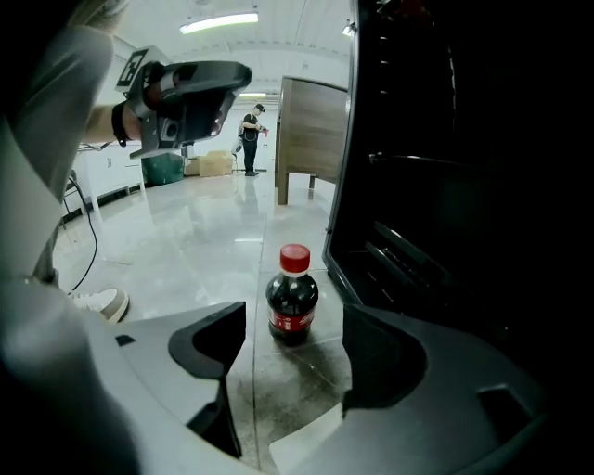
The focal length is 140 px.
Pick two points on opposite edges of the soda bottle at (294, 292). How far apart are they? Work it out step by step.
Actual size ≈ 5.8 cm
Edges: (265, 292), (318, 292)
Size in the image = 318 − 265 = 53 px
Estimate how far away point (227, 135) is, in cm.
467.0
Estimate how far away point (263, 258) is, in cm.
37.7
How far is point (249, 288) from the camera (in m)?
0.279
